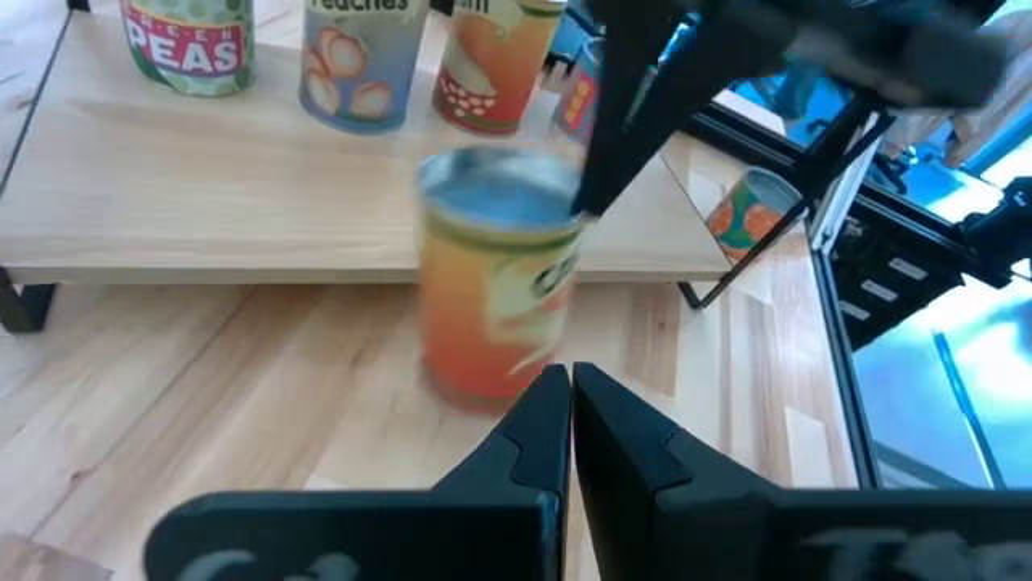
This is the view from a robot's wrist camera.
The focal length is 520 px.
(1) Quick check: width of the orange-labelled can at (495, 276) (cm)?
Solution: Approx. 6.1 cm
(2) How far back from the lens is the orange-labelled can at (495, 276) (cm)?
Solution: Approx. 19.2 cm
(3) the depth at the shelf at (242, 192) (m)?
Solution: Approx. 0.266 m
